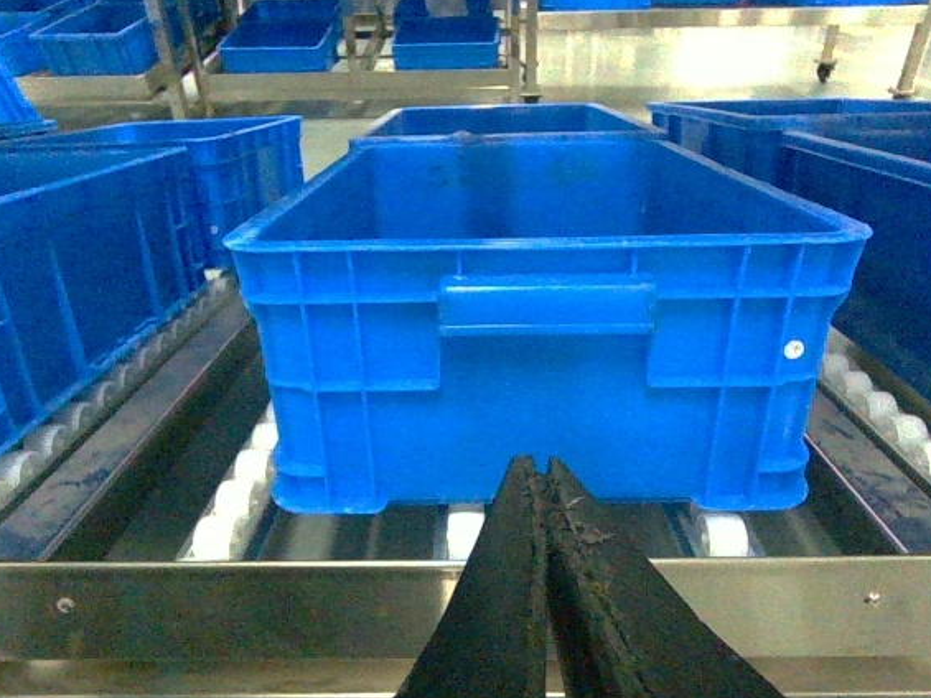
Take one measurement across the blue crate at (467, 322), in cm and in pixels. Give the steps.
Physical span ~ 29.1 cm
Opposite edges: (259, 324), (830, 321)
Apparent span = sqrt((830 - 259)**2 + (324 - 321)**2) = 571 px
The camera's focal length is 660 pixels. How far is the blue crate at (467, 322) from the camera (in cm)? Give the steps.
Depth = focal length * physical span / apparent span = 660 * 29.1 / 571 = 33.6 cm
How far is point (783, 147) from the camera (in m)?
0.695
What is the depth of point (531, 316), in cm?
31.8
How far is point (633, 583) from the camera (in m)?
0.073
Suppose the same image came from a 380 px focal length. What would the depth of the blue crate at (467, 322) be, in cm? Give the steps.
Depth = focal length * physical span / apparent span = 380 * 29.1 / 571 = 19.4 cm
